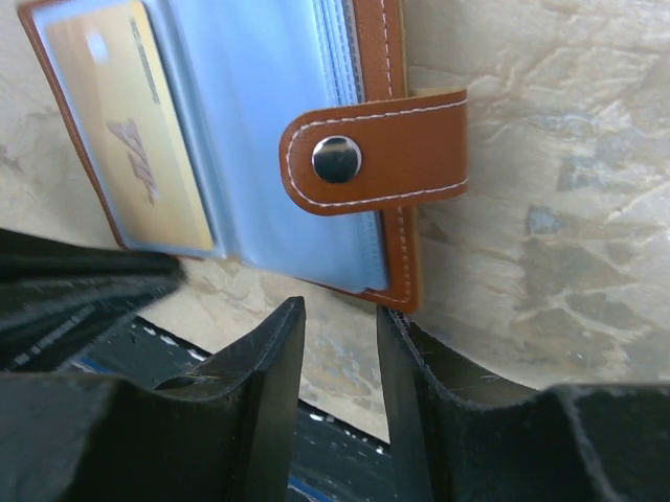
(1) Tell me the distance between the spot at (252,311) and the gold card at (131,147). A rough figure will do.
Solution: Just about 0.08 m.
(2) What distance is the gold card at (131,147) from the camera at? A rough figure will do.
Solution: 0.15 m.
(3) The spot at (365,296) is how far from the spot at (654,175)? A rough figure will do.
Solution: 0.08 m
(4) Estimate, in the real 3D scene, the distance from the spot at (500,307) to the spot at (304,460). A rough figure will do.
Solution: That's roughly 0.14 m.
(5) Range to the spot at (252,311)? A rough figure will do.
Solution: I'd estimate 0.18 m.
